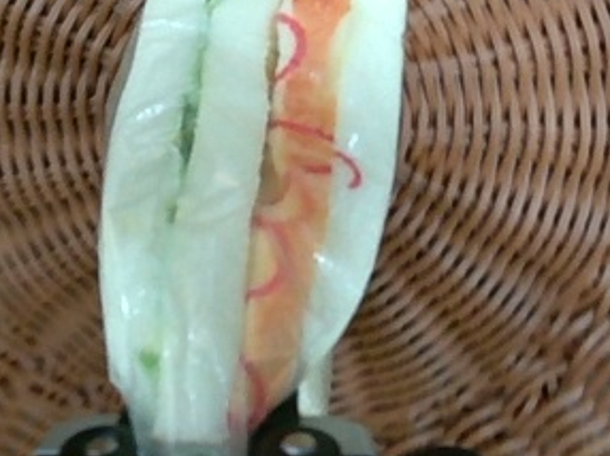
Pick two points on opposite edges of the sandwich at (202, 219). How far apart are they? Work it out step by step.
Real size: about 4.8 cm
Endpoints: (103, 212), (382, 232)
Size in pixels = sqrt((382 - 103)^2 + (232 - 212)^2) = 280 px
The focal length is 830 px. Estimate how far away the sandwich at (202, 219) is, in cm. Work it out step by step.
Distance = focal length * real size / size in pixels = 830 * 4.8 / 280 = 14.2 cm
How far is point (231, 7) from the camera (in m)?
0.156
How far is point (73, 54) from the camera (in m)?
0.233
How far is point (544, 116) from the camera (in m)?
0.230
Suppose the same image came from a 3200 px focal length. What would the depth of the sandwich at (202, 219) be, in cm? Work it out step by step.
Distance = focal length * real size / size in pixels = 3200 * 4.8 / 280 = 54.9 cm
